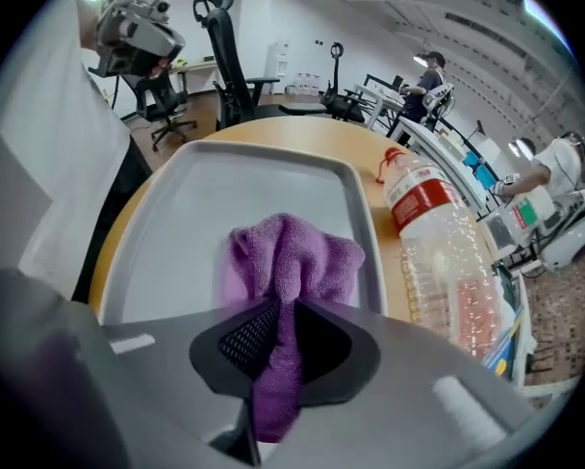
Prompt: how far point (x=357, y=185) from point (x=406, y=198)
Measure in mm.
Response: 67

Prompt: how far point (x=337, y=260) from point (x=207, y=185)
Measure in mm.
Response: 172

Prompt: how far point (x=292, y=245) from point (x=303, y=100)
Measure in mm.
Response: 3423

